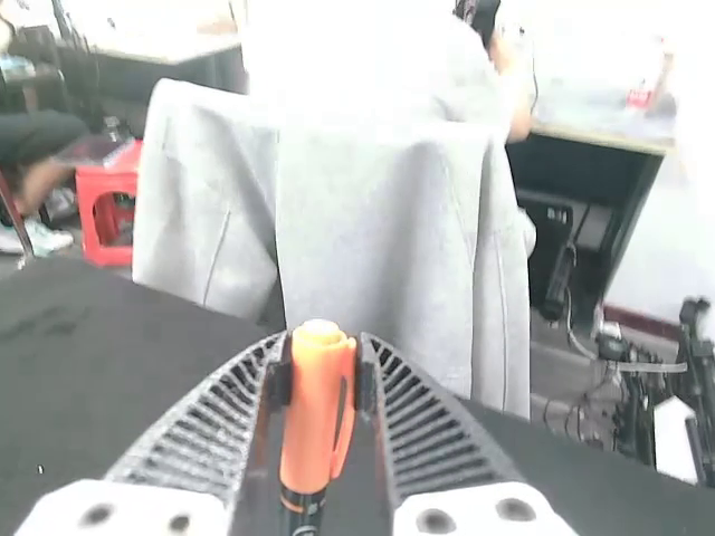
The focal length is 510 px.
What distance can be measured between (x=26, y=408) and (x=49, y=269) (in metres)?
0.243

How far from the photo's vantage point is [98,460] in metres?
0.462

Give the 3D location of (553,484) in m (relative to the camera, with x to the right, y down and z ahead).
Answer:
(0.175, 0.192, 0.443)

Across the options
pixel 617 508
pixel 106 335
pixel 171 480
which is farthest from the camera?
pixel 106 335

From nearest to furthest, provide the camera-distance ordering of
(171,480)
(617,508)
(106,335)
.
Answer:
(171,480)
(617,508)
(106,335)

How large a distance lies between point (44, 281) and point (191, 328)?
23.0cm

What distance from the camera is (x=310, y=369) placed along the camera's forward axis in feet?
0.419

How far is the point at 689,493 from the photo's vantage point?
434 mm

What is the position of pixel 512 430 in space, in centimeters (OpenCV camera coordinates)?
(15.3, 16.0, 48.7)

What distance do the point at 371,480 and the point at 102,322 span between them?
0.372 meters

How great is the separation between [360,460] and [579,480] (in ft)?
0.631

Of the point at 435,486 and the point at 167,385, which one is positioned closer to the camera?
the point at 435,486

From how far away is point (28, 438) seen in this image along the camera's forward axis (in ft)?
1.569

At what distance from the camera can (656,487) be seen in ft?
1.440

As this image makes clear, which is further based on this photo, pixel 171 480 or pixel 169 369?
pixel 169 369

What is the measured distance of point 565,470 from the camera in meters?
0.454

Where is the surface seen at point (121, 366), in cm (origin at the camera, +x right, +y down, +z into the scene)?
(-25.0, 11.2, 55.1)

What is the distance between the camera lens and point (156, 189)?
63.2 cm

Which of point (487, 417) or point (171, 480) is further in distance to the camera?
point (487, 417)

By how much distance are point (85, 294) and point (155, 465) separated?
64.1 centimetres

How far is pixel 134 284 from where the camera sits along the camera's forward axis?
2.177 feet

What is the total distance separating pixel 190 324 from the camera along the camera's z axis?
0.603 meters

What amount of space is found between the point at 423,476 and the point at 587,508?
0.422 metres
